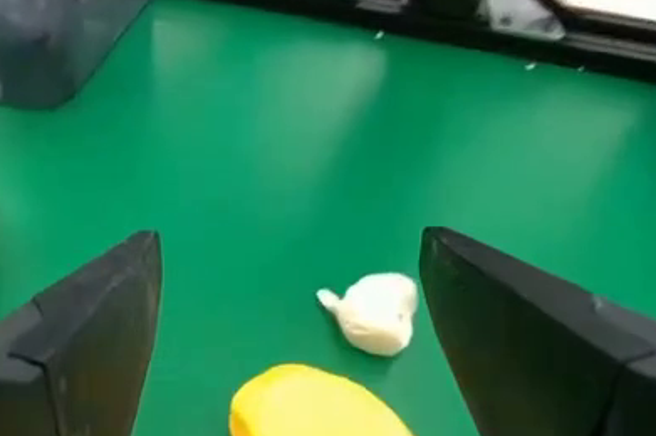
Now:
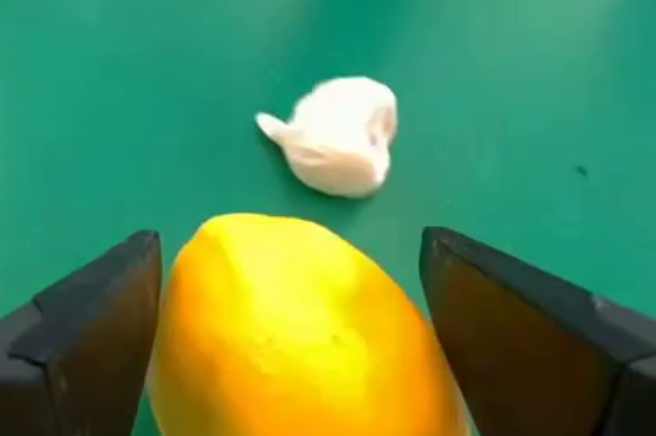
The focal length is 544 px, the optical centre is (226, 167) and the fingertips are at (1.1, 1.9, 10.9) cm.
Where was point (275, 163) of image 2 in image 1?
[330, 327]
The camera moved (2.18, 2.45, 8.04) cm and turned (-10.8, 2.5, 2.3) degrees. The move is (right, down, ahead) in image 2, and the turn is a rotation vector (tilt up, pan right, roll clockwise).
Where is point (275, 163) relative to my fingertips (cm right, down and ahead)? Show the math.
Same point in image 1: (330, 327)
Lens distortion: small
Without the rotation = (330, 327) rotated by (10.8, -2.5, -2.3) degrees = (306, 216)
Parallax in y = 216 - 163 = 53 px
Pixels from centre = 216 - 167 = 49 px
Depth = (focal length * move down - pixels from centre * move ahead) / parallax = (544 * 2.45 - 49 * 8.04) / 53 = (1332.8 - 393.96) / 53 = 938.84 / 53 = 17.7 cm
Right of the camera = (x - centre x) * depth / focal length = (275 - 226) * 17.7 / 544 = 1.6 cm
Down from the camera = (y - centre y) * depth / focal length = (163 - 167) * 17.7 / 544 = -0.1 cm
Offset = (right, down, depth) - fingertips = (1.6, -0.1, 17.7) - (1.1, 1.9, 10.9) = (0.5, -2.0, 6.8) cm
Is that point where the fingertips would close? no
